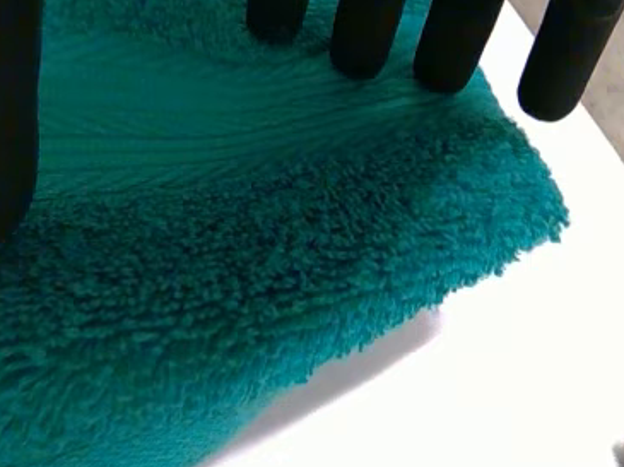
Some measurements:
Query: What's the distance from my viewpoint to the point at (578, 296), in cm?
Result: Approx. 31.0 centimetres
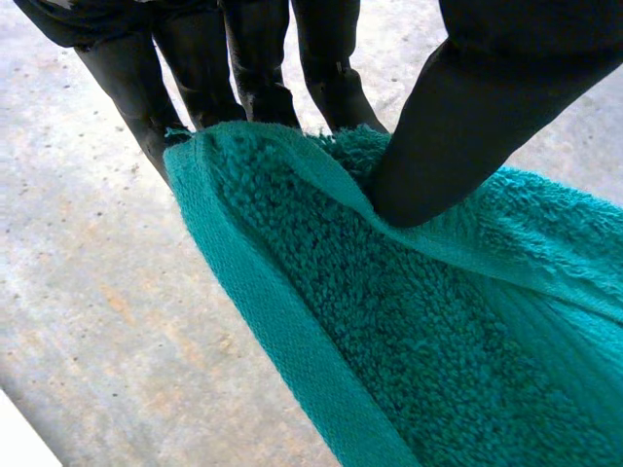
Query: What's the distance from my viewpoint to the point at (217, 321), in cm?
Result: Approx. 70.0 centimetres
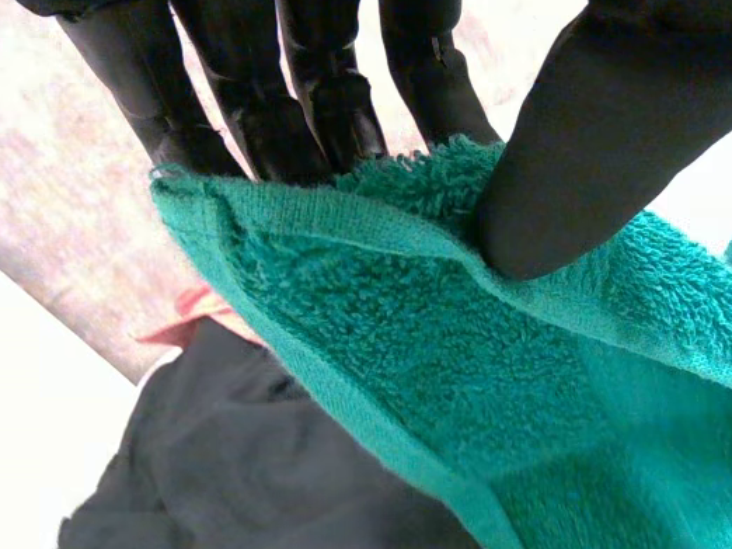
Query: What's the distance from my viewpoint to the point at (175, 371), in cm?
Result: Approx. 48.5 centimetres
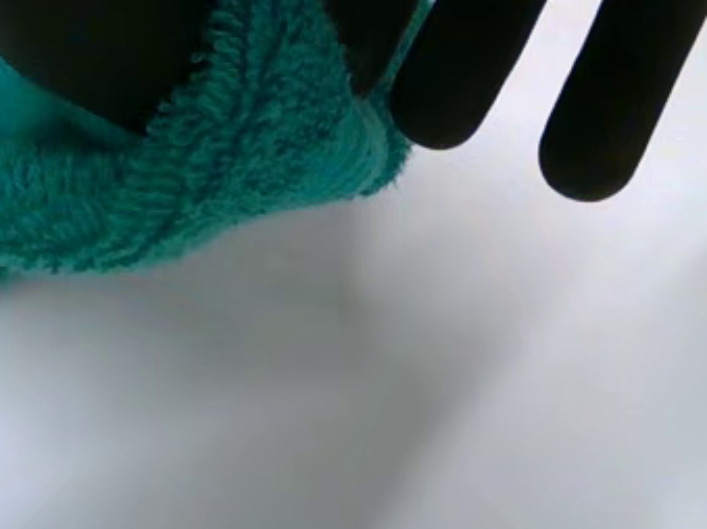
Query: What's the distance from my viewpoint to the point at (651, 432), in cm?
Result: Approx. 27.8 centimetres
